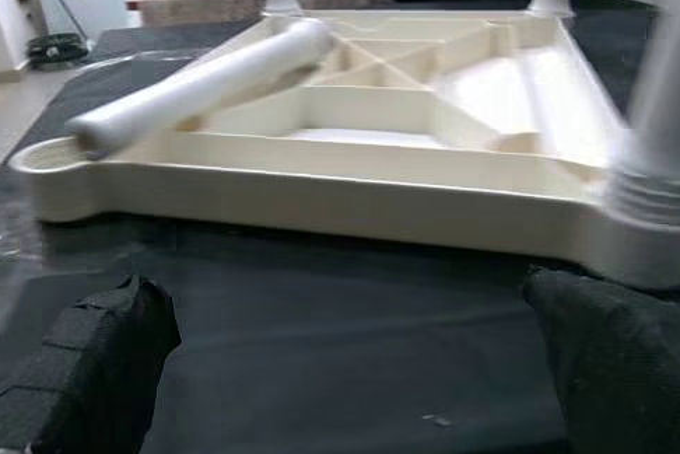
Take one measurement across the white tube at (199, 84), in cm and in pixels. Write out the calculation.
Real size: about 3.0 cm
Edge pixels: (192, 67), (210, 107)
Size in the image = sqrt((210 - 192)^2 + (107 - 67)^2) = 44 px
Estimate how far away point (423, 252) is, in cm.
28.1
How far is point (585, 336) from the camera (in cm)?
8.6
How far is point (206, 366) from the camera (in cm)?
22.6
